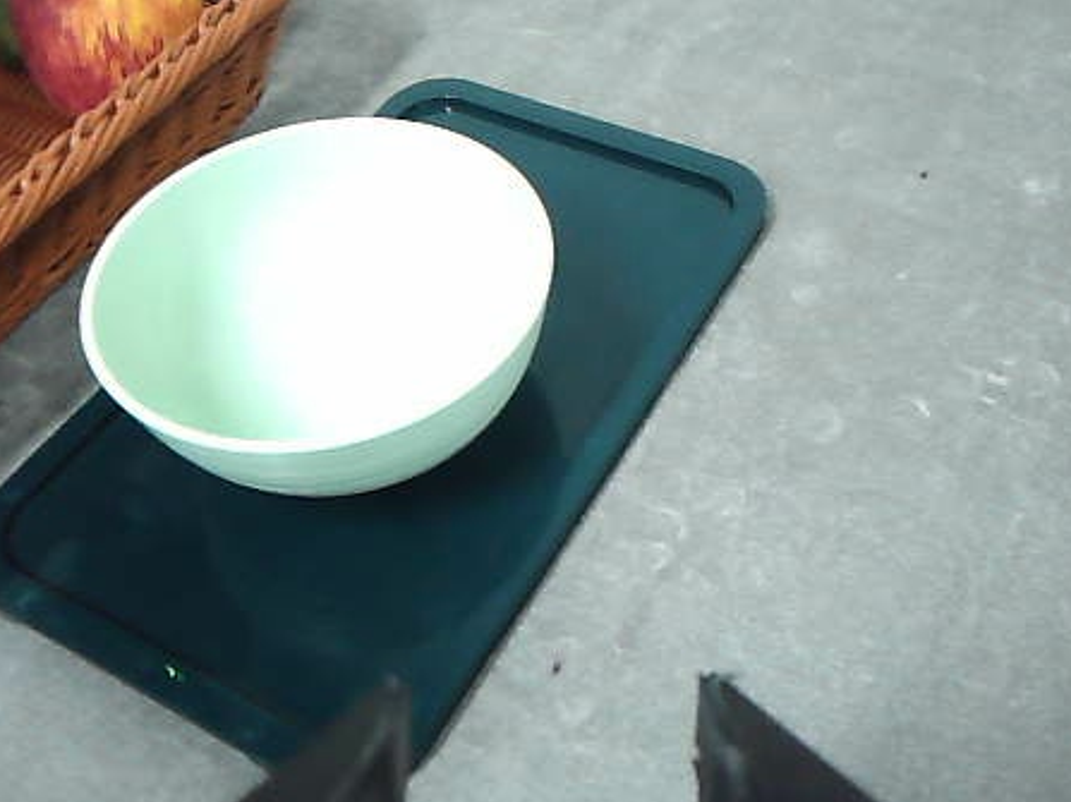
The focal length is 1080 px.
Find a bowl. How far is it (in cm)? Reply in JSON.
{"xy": [312, 312], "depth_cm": 36.2}
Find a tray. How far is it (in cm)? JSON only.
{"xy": [247, 606], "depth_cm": 31.4}
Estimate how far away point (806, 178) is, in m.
0.410
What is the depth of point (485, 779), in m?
0.283
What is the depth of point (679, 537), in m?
0.322
